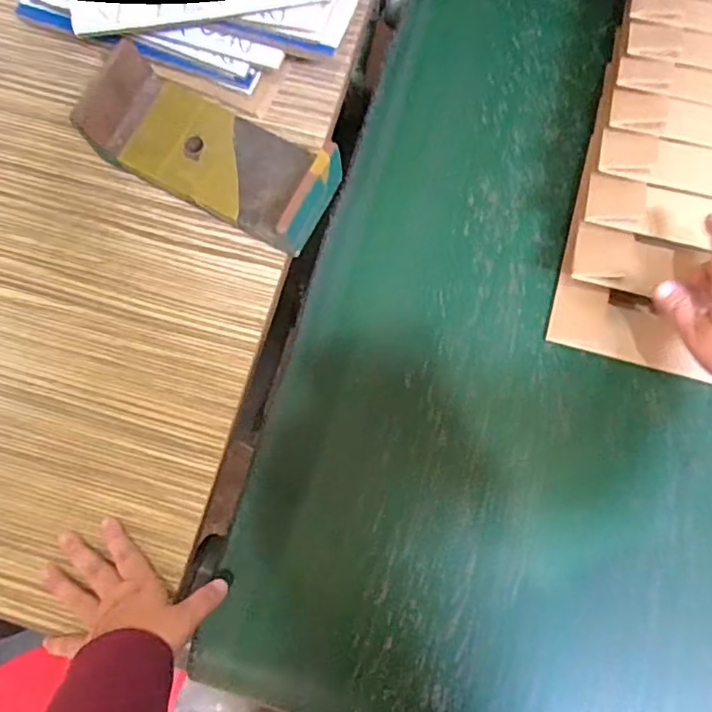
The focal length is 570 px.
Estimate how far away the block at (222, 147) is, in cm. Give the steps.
Edges: (87, 86), (328, 207)
True size ≈ 25.8 cm
Apparent size = sqrt((328 - 87)^2 + (207 - 86)^2) = 270 px
Depth = focal length * true size / apparent size = 570 * 25.8 / 270 = 54.5 cm
